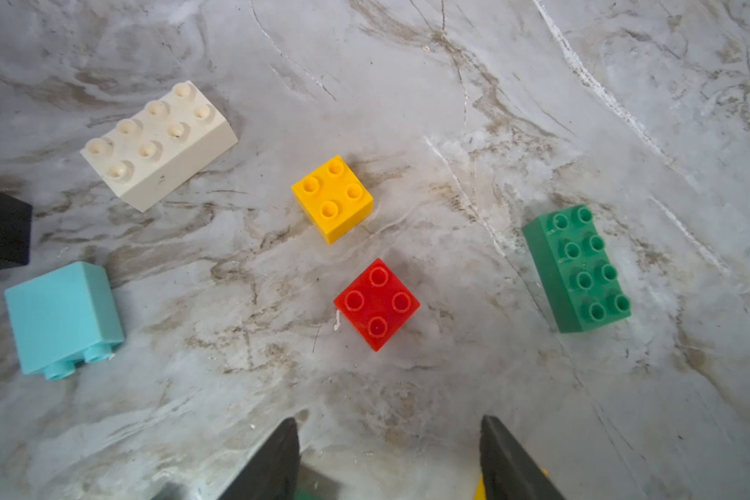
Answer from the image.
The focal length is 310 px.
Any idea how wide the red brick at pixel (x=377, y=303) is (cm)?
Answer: 3.1
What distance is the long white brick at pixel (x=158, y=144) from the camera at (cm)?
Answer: 15.5
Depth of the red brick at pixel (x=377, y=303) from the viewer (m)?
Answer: 0.151
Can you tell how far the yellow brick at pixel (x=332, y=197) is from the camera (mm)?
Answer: 162
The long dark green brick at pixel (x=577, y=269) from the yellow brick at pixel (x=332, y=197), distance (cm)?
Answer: 13.9
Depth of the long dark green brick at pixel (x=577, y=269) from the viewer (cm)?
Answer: 16.9
